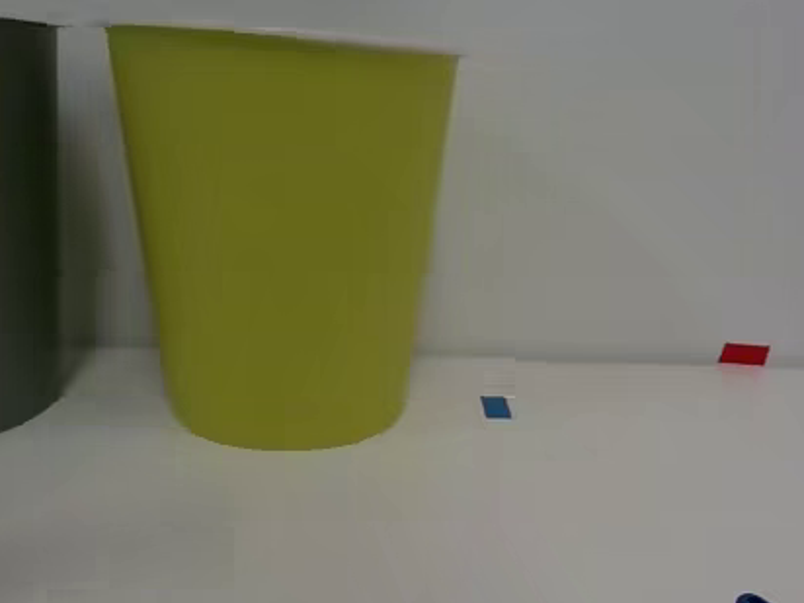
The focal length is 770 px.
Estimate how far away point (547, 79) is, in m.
0.555
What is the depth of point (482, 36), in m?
0.537
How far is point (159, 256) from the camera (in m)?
0.430
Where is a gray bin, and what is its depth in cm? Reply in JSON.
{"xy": [22, 309], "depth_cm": 44.7}
